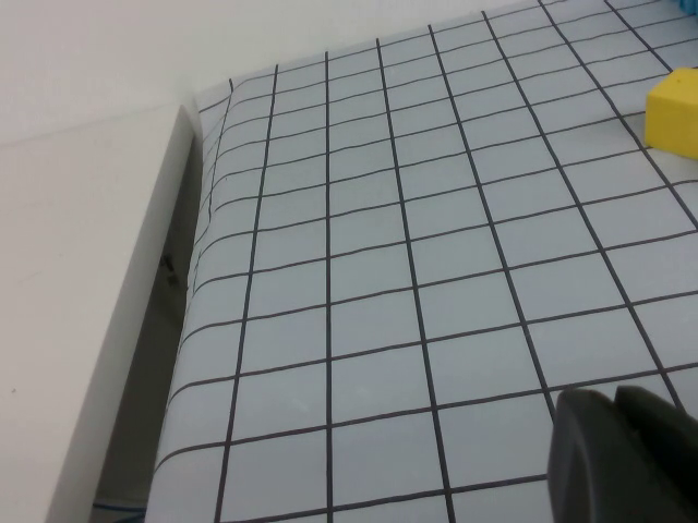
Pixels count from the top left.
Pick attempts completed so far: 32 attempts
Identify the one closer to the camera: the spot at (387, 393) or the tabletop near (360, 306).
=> spot at (387, 393)
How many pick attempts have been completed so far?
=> 32 attempts
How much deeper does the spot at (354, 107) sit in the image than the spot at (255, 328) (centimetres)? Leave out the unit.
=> 17.0
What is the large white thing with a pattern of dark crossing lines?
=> A grid-patterned covered surface
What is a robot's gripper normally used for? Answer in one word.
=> Grasping
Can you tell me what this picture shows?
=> A white surface with a black grid pattern fills most of the view, with a yellow object at the right edge, dark gripper parts at the lower right and a plain pale surface on the left.
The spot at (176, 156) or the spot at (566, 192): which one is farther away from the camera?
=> spot at (176, 156)
